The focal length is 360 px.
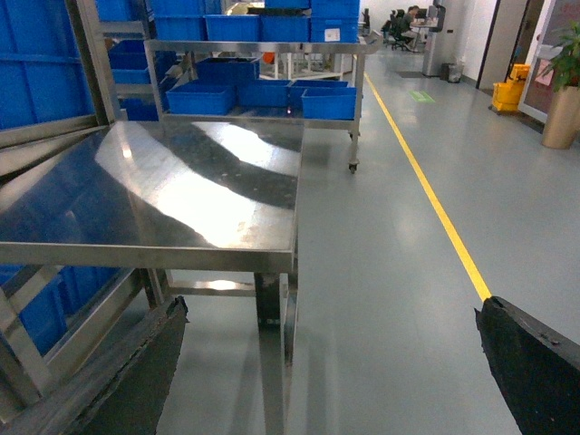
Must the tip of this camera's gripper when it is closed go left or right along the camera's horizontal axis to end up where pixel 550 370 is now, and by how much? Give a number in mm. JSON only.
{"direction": "right", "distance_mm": 45}

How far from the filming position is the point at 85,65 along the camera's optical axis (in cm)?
93.3

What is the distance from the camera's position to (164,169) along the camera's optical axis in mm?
733

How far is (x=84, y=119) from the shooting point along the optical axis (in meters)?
0.971

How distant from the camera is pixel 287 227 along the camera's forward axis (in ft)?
1.757

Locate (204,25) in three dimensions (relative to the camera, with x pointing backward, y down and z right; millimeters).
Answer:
(-2428, -1343, -609)

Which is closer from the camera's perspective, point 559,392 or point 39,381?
point 559,392

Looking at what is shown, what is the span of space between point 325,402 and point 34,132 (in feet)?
3.493

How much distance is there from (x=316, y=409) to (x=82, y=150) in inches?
37.80

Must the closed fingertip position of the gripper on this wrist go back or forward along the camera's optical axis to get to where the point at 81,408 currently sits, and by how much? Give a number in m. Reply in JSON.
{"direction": "back", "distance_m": 0.040}

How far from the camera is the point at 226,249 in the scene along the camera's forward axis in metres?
0.484

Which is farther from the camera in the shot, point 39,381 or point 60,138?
point 60,138

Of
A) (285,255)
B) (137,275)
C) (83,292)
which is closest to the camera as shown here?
(285,255)

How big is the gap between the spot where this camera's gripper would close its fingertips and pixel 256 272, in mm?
403

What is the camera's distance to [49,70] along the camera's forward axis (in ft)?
2.893

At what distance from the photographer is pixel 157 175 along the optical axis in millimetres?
709

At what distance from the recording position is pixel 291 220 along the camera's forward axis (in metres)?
0.548

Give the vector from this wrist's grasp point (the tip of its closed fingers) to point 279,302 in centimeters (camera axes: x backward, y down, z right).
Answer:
(-44.1, 9.1, -3.2)

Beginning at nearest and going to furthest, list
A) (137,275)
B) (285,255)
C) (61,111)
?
1. (285,255)
2. (61,111)
3. (137,275)

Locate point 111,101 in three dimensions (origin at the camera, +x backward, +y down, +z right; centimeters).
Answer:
(-100.3, -34.3, -51.0)

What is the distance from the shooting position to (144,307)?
147.5 centimetres

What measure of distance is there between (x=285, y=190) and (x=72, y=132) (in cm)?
60.8

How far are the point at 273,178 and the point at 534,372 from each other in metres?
0.631

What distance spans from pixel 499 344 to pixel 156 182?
0.674m

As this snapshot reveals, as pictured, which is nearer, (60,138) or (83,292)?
(60,138)

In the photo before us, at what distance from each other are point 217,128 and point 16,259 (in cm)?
58.5

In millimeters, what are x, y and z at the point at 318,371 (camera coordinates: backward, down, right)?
(-1231, 494, 79)
